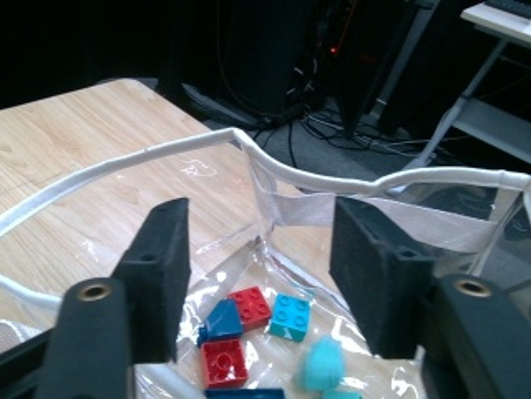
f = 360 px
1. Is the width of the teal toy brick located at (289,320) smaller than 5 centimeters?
yes
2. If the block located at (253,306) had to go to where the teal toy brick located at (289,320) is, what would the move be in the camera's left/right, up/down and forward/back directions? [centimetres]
right by 3.1; down by 1.0; back by 0.6
